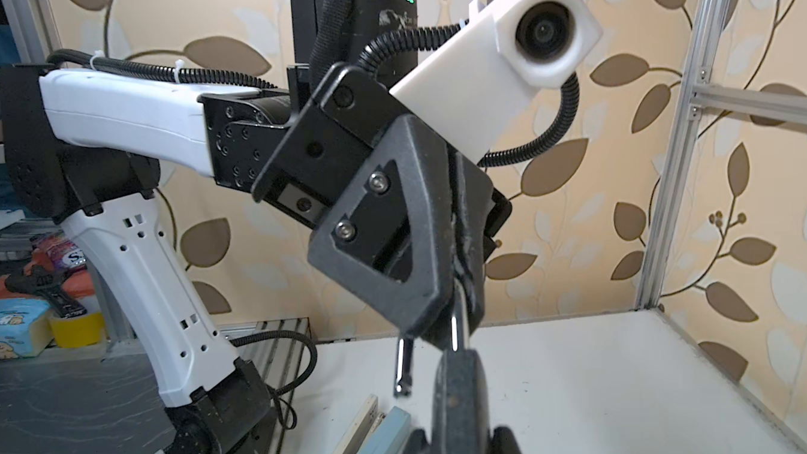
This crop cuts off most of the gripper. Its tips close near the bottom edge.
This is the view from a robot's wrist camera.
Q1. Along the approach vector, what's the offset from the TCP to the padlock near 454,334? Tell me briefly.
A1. 1.4 centimetres forward.

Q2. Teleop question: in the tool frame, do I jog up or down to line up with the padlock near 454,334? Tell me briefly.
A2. Go up.

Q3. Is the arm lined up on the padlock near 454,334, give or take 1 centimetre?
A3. no

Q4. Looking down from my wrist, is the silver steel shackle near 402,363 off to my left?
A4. yes

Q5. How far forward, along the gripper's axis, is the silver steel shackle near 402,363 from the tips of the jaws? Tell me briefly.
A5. 2.0 centimetres ahead.

